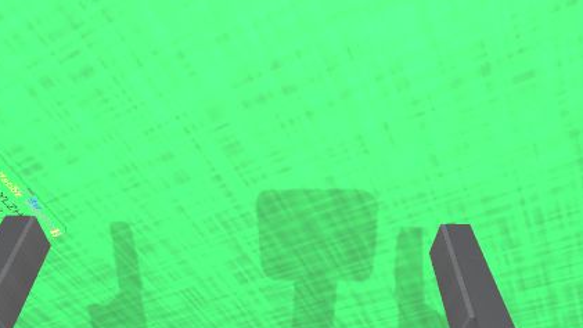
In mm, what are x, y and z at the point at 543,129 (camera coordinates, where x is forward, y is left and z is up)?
(166, -89, 12)

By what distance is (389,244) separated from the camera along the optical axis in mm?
201

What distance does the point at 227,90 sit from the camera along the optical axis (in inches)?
6.46

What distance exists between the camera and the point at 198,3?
0.148 metres

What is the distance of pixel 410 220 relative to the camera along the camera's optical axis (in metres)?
0.193

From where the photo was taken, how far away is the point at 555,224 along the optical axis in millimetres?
190

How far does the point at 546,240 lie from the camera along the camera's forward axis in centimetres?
19.5

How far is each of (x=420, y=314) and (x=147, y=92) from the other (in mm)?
164

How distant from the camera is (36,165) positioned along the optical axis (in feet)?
0.612

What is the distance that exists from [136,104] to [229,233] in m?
0.068

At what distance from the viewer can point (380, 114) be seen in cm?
16.6

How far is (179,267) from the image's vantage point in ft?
0.708

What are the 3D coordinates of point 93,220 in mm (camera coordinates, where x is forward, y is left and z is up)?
(202, 88, -25)

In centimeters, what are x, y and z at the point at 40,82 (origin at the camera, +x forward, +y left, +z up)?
(16.6, 9.0, 2.9)
